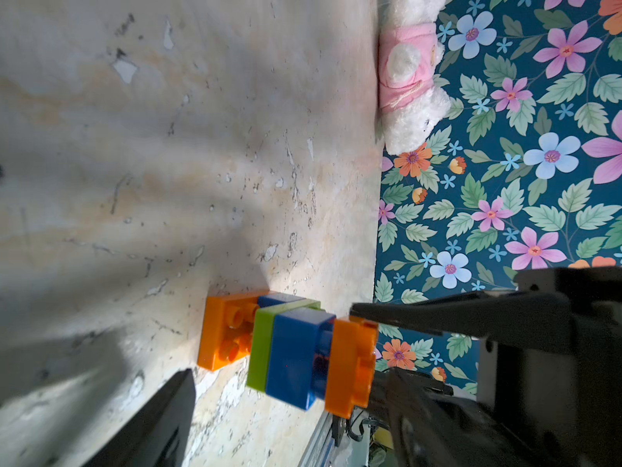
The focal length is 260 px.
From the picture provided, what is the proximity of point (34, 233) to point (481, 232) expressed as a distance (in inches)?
30.86

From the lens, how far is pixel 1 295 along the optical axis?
59mm

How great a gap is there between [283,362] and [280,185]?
0.11 meters

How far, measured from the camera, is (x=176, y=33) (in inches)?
3.92

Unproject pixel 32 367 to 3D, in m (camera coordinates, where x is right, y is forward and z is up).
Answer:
(-0.076, 0.065, -0.034)

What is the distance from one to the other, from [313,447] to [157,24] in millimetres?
377

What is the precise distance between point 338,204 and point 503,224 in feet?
1.76

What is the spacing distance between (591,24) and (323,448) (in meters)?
0.86

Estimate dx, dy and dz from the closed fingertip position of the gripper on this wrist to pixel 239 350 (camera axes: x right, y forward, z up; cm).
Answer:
(-3.0, 3.5, -0.5)

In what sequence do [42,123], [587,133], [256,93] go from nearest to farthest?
[42,123], [256,93], [587,133]

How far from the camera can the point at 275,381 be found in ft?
0.35

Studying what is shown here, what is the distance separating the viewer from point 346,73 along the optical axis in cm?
31.5

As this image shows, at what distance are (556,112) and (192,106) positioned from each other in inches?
30.38

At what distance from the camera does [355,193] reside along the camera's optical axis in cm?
40.9

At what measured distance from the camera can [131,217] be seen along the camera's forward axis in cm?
8.8

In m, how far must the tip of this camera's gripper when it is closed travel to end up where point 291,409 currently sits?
0.18

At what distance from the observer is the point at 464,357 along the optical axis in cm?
71.6

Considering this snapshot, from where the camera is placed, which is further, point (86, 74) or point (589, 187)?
point (589, 187)

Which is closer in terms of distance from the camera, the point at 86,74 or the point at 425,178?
the point at 86,74

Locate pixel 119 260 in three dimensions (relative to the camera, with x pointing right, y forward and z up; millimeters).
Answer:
(-66, 85, -9)

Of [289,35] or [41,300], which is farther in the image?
[289,35]

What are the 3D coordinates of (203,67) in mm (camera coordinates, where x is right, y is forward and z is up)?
(-48, 113, 69)

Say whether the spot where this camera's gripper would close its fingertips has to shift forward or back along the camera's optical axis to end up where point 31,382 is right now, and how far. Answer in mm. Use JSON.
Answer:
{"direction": "back", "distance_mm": 29}

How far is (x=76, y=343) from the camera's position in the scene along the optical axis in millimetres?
75

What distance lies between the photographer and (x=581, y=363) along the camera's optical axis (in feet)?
0.28

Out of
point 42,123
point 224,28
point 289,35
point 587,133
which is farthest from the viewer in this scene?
point 587,133

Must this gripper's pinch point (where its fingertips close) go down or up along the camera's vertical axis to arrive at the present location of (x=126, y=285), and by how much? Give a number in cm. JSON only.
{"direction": "up", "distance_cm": 3.4}
